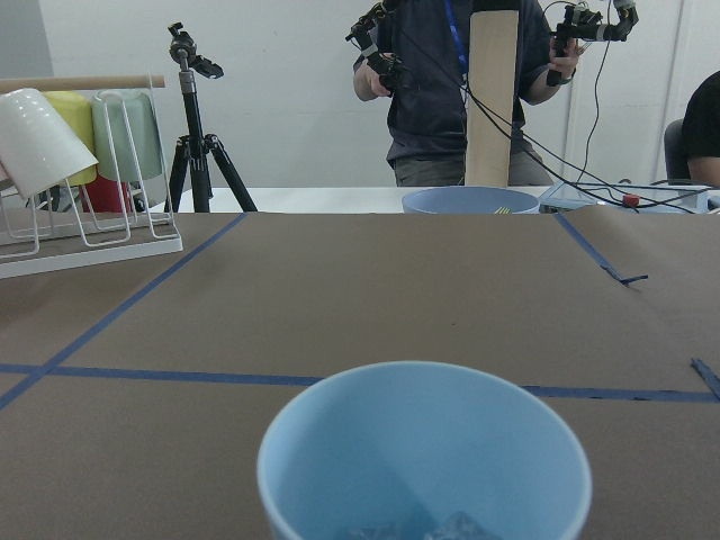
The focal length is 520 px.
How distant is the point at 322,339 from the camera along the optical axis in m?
0.361

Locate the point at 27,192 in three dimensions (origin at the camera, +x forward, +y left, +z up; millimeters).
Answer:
(473, 302, 73)

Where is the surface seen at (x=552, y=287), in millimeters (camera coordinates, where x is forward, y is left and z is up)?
(435, -160, -12)

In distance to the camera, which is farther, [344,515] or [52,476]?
[52,476]

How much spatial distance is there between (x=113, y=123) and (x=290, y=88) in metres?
2.026

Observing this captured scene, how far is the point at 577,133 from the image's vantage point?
7.865 feet

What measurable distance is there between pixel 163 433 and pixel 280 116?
7.778 feet

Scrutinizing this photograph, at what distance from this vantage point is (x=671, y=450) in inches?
9.69

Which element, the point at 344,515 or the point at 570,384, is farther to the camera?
the point at 570,384

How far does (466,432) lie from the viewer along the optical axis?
0.501 ft

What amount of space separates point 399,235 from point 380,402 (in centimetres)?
43.8

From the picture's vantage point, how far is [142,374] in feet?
1.064

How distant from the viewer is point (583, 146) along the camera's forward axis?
7.932 feet

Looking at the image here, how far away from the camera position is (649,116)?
7.699ft

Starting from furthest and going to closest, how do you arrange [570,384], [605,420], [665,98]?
1. [665,98]
2. [570,384]
3. [605,420]

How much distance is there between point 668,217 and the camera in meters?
0.621

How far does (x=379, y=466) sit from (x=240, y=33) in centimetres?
253.4

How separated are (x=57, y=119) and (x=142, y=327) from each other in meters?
0.241

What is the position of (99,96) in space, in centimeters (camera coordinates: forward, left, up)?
(52.3, 26.2, 17.7)

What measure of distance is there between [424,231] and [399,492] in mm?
458

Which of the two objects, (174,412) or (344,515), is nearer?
(344,515)

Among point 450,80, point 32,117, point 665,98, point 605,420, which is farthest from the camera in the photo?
point 665,98

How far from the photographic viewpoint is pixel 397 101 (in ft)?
5.356
